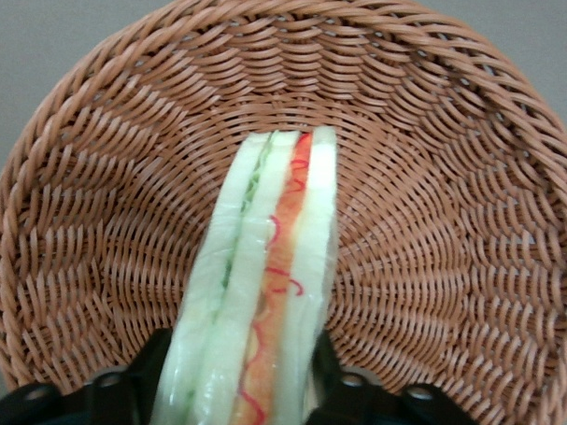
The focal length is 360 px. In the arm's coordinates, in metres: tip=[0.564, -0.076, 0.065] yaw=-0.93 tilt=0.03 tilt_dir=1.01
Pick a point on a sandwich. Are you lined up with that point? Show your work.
Sandwich: pixel (254, 307)
Going straight down, the gripper lands at: (243, 344)
Error right in the picture ≈ 0.006 m
Error up in the picture ≈ 0.024 m
Picture right, in the arm's axes = (cos(yaw), sin(yaw)) = (cos(-0.93), sin(-0.93)) = (0.598, -0.802)
Picture up, in the arm's axes = (-sin(yaw), cos(yaw)) = (0.802, 0.598)
Move = error right × picture right + error up × picture up = 0.006 × (0.598, -0.802) + 0.024 × (0.802, 0.598) = (0.023, 0.010) m
New position = tip + move = (0.564, -0.076) + (0.023, 0.010) = (0.587, -0.066) m
Length of the move = √(0.023² + 0.010²) = 0.025 m
Lined up (within 0.02 m)? 0.025 ≥ 0.02, so no
